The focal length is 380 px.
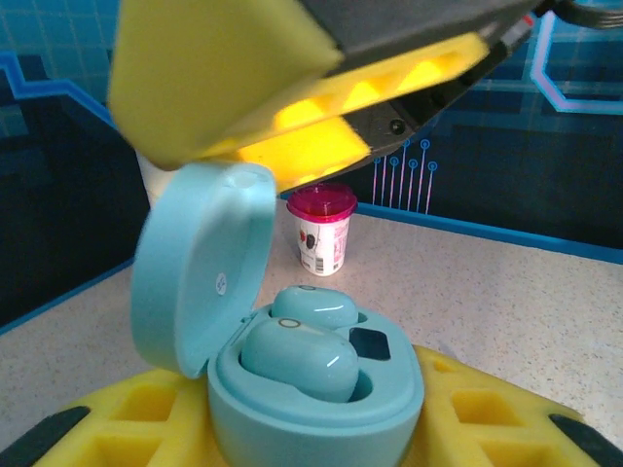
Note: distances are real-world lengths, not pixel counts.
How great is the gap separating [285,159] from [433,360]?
78 mm

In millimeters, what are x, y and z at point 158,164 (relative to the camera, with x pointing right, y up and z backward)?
(-26, 12, -65)

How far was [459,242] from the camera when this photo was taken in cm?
61.8

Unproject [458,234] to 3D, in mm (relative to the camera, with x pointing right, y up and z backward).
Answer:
(249, -3, -644)

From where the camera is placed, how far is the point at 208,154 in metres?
0.061

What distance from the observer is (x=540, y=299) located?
0.476 meters

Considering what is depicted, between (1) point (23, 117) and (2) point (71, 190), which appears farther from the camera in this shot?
(2) point (71, 190)

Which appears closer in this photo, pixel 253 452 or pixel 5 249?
pixel 253 452

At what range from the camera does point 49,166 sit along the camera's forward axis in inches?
18.99

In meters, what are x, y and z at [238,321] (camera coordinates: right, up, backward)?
(-0.016, -0.020, -0.084)

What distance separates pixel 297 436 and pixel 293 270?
1.638 feet

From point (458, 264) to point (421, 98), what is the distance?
47.4 centimetres

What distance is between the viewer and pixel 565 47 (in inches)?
21.26

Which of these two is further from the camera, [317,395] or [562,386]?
[562,386]

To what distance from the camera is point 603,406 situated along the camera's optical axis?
13.15 inches

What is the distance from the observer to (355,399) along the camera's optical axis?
0.212 feet

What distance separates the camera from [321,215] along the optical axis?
47.8 centimetres

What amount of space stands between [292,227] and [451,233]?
276 millimetres

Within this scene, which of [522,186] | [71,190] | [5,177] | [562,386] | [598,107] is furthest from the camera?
[522,186]

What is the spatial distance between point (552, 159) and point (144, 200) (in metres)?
0.664

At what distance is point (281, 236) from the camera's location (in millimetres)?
648

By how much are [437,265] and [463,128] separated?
256 mm

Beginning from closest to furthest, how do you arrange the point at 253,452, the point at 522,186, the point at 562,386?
the point at 253,452
the point at 562,386
the point at 522,186
